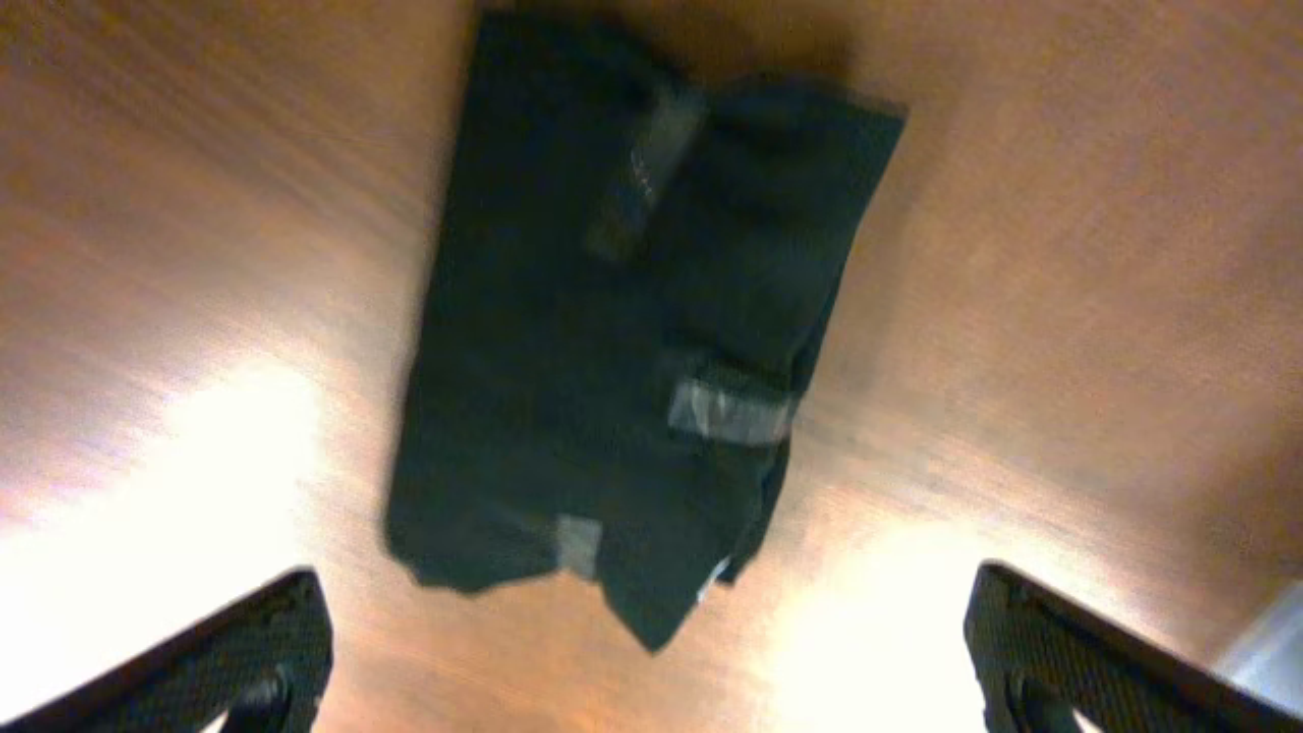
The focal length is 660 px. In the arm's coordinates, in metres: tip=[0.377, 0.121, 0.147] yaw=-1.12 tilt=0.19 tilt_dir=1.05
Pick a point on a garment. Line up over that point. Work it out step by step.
Garment: pixel (654, 202)
Going straight down, the gripper lands at: (689, 379)
Offset right in the image ≈ -0.013 m
Offset up in the image ≈ 0.049 m
Image right, in the arm's axes = (cos(yaw), sin(yaw)) = (cos(-1.12), sin(-1.12)) = (0.436, -0.900)
Image up, in the arm's axes = (-sin(yaw), cos(yaw)) = (0.900, 0.436)
Move = offset right × image right + offset up × image up = -0.013 × (0.436, -0.900) + 0.049 × (0.900, 0.436) = (0.038, 0.033) m
New position = tip + move = (0.377, 0.121) + (0.038, 0.033) = (0.415, 0.154) m
Distance to move = √(0.038² + 0.033²) = 0.050 m
Lined up to begin with (within 0.02 m)? 0.050 ≥ 0.02, so no
